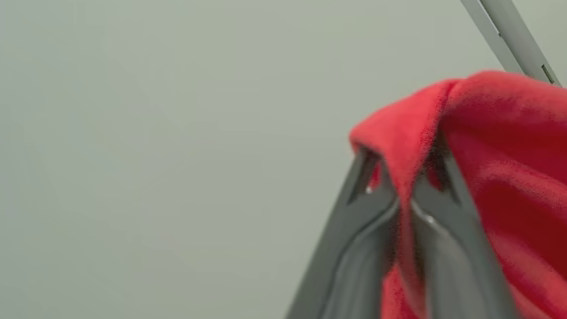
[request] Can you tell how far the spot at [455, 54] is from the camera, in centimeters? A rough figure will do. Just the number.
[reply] 62
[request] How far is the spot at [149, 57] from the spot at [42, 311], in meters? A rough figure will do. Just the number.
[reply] 0.23
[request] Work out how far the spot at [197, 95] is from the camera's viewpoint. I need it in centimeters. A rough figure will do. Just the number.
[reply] 50
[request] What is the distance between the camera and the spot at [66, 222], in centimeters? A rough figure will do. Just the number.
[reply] 46
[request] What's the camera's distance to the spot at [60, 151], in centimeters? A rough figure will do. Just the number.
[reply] 46
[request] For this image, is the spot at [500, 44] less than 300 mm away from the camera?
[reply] No.
